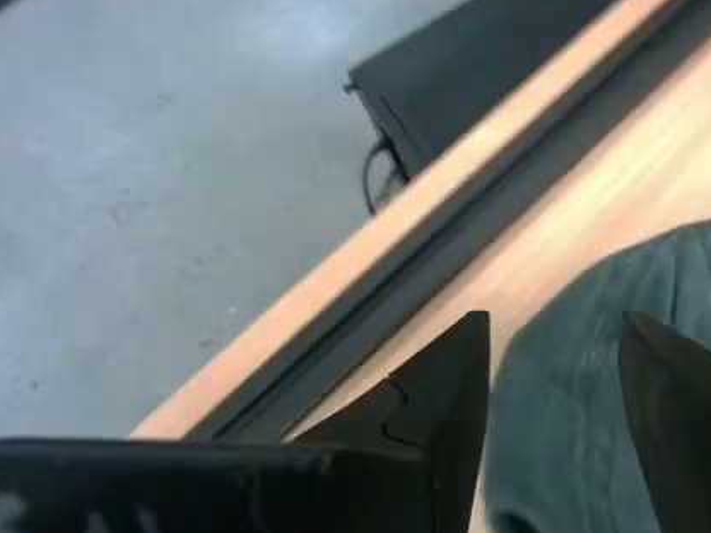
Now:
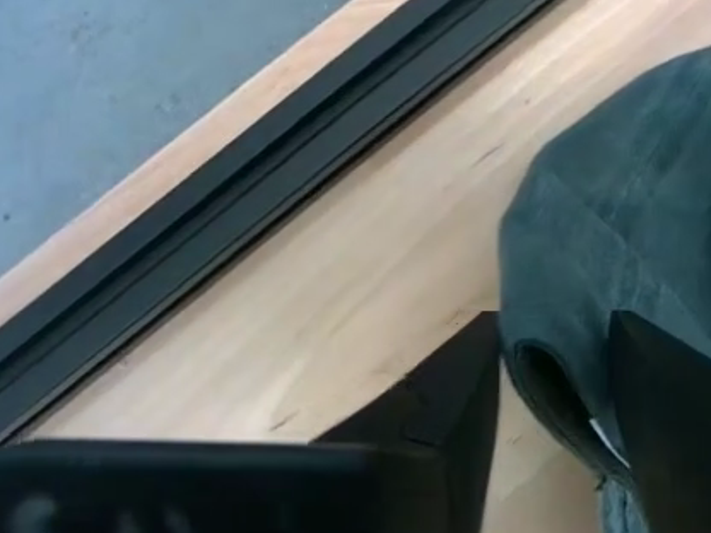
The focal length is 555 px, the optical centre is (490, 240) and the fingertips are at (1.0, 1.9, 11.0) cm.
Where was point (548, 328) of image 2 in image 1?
[519, 498]
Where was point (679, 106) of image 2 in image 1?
[616, 292]
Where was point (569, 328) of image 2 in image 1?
[535, 491]
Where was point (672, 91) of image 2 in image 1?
[610, 281]
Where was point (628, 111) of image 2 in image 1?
[578, 299]
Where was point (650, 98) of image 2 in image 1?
[594, 287]
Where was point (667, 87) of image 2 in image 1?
[606, 279]
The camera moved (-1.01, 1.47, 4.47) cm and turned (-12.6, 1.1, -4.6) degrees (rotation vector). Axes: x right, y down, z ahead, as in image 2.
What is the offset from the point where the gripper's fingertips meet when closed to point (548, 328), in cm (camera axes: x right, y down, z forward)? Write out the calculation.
Same point in image 1: (519, 498)
Lens distortion: small
Corrected for the turn = (519, 498) rotated by (12.6, -1.1, 4.6) degrees = (492, 362)
Shift in x = 492 - 548 = -56 px
Pixels from centre = 492 - 490 = 2 px
Depth = (focal length * move right - pixels from centre * move ahead) / shift = (555 * (-1.01) - 2 * 4.47) / (-56) = (-560.55 - 8.94) / (-56) = -569.49 / (-56) = 10.2 cm
Right of the camera = (x - centre x) * depth / focal length = (548 - 490) * 10.2 / 555 = 1.1 cm
Down from the camera = (y - centre y) * depth / focal length = (328 - 240) * 10.2 / 555 = 1.6 cm
From the fingertips = (right, down, depth) - fingertips = (1.1, 1.6, 10.2) - (1.0, 1.9, 11.0) = (0.1, -0.3, -0.8) cm
Would the fingertips close on that exact spot? yes
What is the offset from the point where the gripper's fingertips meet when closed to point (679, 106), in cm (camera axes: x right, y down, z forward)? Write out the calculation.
Same point in image 1: (616, 292)
Lens distortion: small
Corrected for the turn = (616, 292) rotated by (12.6, -1.1, 4.6) degrees = (605, 179)
Shift in x = 605 - 679 = -74 px
Pixels from centre = 605 - 490 = 115 px
Depth = (focal length * move right - pixels from centre * move ahead) / shift = (555 * (-1.01) - 115 * 4.47) / (-74) = (-560.55 - 514.05) / (-74) = -1074.6 / (-74) = 14.5 cm
Right of the camera = (x - centre x) * depth / focal length = (679 - 490) * 14.5 / 555 = 4.9 cm
Down from the camera = (y - centre y) * depth / focal length = (106 - 240) * 14.5 / 555 = -3.5 cm
From the fingertips = (right, down, depth) - fingertips = (4.9, -3.5, 14.5) - (1.0, 1.9, 11.0) = (3.9, -5.4, 3.5) cm
Would the fingertips close on that exact spot? no
